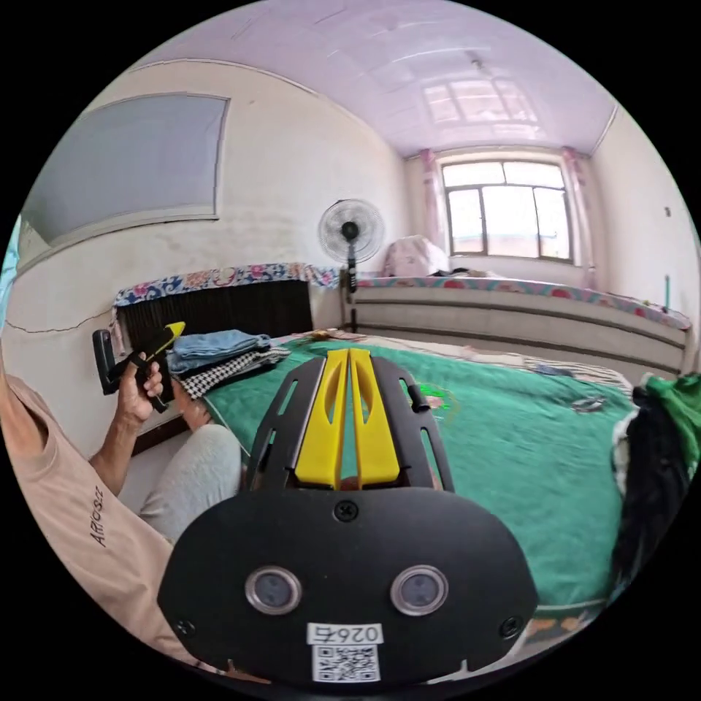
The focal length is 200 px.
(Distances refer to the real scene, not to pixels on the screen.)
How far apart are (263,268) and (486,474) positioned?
5.421 ft

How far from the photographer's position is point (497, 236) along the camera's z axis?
8.627 feet

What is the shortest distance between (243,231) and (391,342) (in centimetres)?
135.4

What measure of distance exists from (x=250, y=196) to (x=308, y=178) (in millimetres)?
683

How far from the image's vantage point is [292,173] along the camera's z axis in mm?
1399

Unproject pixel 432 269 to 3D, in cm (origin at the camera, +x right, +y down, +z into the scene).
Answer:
(108.1, -115.1, 254.7)

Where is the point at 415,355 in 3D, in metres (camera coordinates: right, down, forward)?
(0.290, 0.011, 0.928)

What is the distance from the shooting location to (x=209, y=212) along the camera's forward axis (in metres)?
1.011

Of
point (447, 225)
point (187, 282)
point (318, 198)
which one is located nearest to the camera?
point (187, 282)

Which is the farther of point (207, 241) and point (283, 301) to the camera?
point (283, 301)

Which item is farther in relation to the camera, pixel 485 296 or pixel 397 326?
pixel 397 326

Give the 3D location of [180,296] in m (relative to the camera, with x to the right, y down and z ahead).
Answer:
(-1.060, -0.347, 0.967)

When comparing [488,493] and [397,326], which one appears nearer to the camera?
[488,493]

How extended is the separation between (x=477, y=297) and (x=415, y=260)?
1.386 metres

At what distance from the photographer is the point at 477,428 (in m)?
0.460

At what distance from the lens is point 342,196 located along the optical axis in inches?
74.29

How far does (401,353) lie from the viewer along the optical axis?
976mm

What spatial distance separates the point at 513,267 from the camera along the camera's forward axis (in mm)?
2644

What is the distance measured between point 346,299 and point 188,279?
153.9 centimetres

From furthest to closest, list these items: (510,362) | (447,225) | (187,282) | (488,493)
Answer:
(447,225) → (187,282) → (510,362) → (488,493)

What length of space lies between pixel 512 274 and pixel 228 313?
396.6 cm

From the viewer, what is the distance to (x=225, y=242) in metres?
1.177

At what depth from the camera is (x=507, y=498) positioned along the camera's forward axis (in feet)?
0.849
